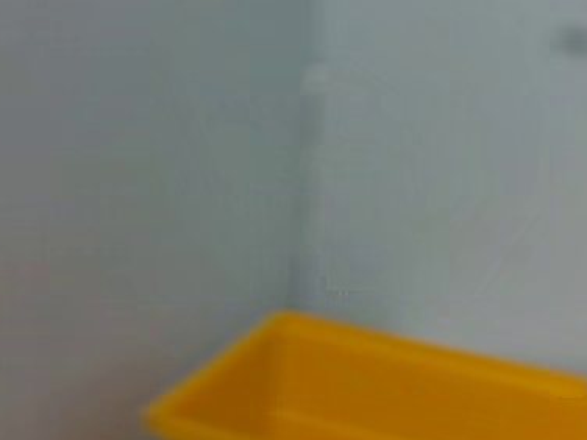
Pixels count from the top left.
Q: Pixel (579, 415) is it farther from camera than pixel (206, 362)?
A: no
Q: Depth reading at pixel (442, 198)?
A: around 75.6 cm
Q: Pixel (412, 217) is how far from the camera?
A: around 76.8 cm
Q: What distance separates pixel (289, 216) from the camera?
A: around 75.5 cm
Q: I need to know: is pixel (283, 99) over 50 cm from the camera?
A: yes
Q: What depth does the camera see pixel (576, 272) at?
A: around 74.1 cm
